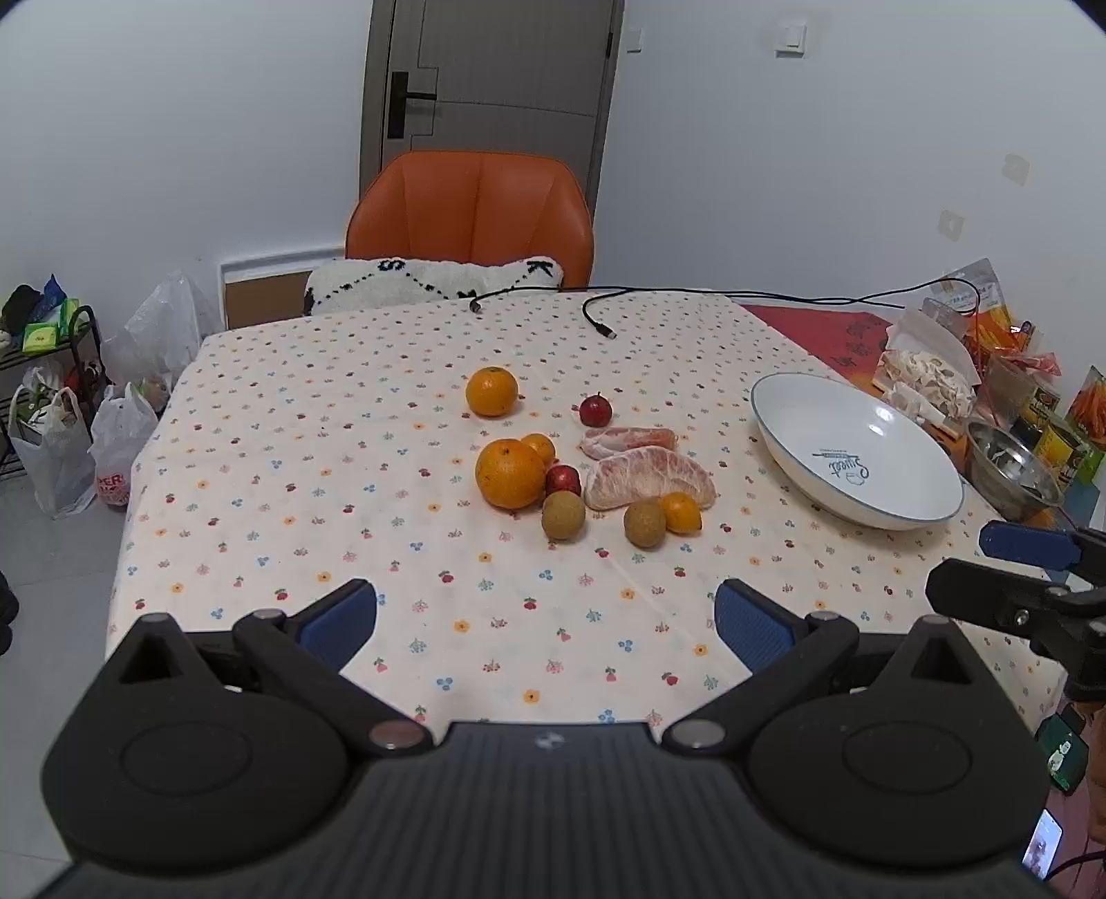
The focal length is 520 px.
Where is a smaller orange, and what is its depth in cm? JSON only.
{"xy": [681, 510], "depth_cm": 30.4}
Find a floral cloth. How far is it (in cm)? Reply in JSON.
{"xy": [309, 457], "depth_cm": 32.6}
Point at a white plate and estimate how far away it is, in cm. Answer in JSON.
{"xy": [854, 453], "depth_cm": 40.8}
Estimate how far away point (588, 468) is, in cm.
35.5
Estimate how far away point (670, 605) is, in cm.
26.5
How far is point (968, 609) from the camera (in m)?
0.121
